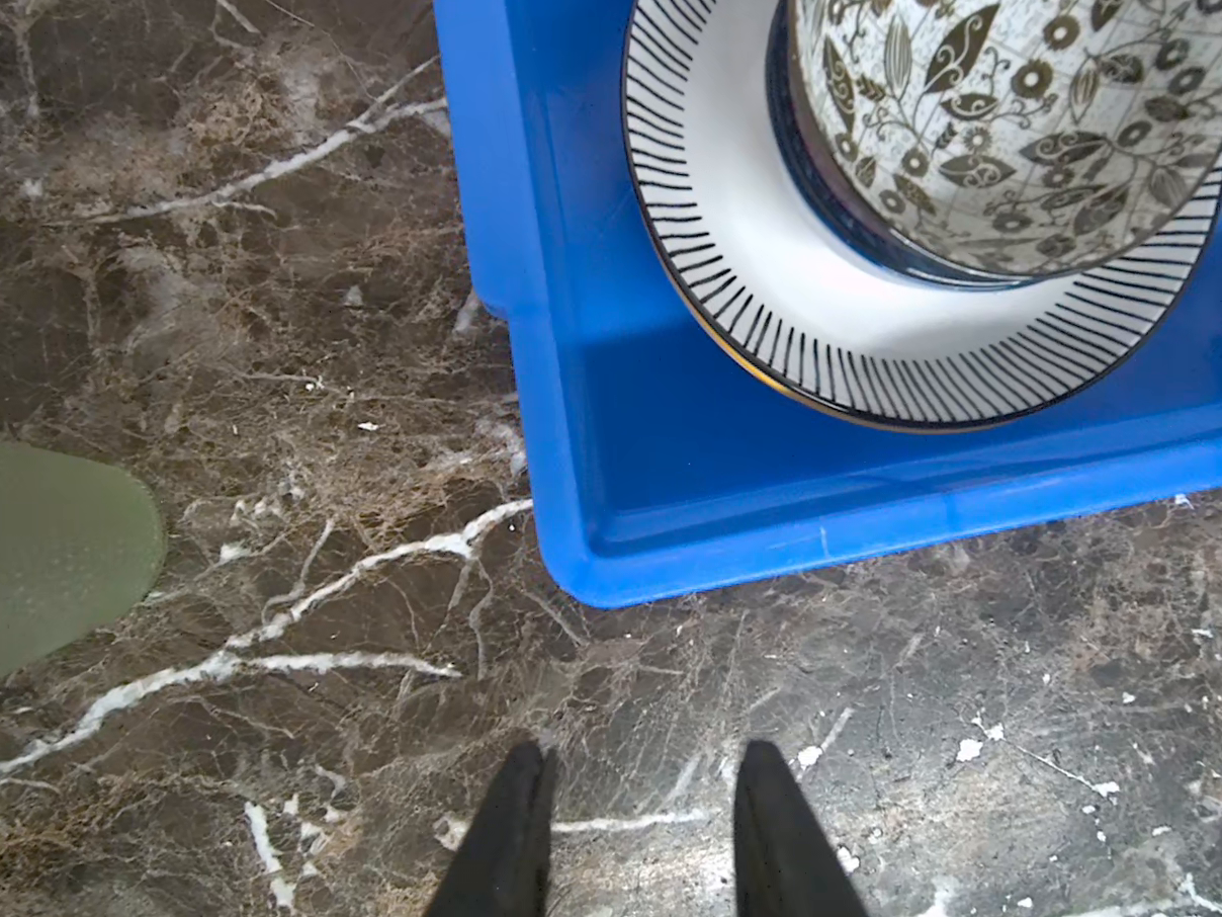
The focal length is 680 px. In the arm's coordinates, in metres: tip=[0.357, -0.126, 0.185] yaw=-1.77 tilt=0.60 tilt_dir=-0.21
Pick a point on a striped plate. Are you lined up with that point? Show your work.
Striped plate: at (908, 354)
Spot straight below the gripper: (628, 600)
Error right in the image ≈ 0.098 m
Error up in the image ≈ 0.084 m
Image right, in the arm's axes = (cos(yaw), sin(yaw)) = (cos(-1.77), sin(-1.77)) = (-0.198, -0.980)
Image up, in the arm's axes = (-sin(yaw), cos(yaw)) = (0.980, -0.198)
Move = error right × image right + error up × image up = 0.098 × (-0.198, -0.980) + 0.084 × (0.980, -0.198) = (0.063, -0.113) m
Target = tip + move = (0.357, -0.126) + (0.063, -0.113) = (0.420, -0.239) m
Distance to move = √(0.063² + (-0.113)²) = 0.129 m
Lined up (within 0.02 m)? 0.129 ≥ 0.02, so no
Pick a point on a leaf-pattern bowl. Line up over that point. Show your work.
Leaf-pattern bowl: at (1017, 16)
Spot straight below the gripper: (628, 600)
Error right in the image ≈ 0.117 m
Error up in the image ≈ 0.172 m
Image right, in the arm's axes = (cos(yaw), sin(yaw)) = (cos(-1.77), sin(-1.77)) = (-0.198, -0.980)
Image up, in the arm's axes = (-sin(yaw), cos(yaw)) = (0.980, -0.198)
Move = error right × image right + error up × image up = 0.117 × (-0.198, -0.980) + 0.172 × (0.980, -0.198) = (0.145, -0.149) m
Target = tip + move = (0.357, -0.126) + (0.145, -0.149) = (0.502, -0.275) m
Distance to move = √(0.145² + (-0.149)²) = 0.208 m
Lined up before moving (within 0.02 m)? 0.208 ≥ 0.02, so no
